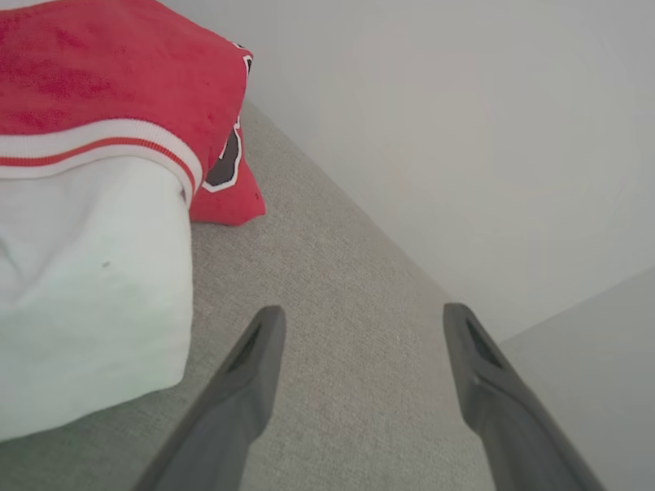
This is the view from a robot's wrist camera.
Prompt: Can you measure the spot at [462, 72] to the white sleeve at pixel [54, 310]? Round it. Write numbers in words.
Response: Forty-nine centimetres.

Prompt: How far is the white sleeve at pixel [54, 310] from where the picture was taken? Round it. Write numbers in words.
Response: Fourteen centimetres.

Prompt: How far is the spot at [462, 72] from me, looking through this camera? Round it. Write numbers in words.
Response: Forty-nine centimetres.

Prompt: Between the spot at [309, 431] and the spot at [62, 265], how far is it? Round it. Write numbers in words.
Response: Thirteen centimetres.

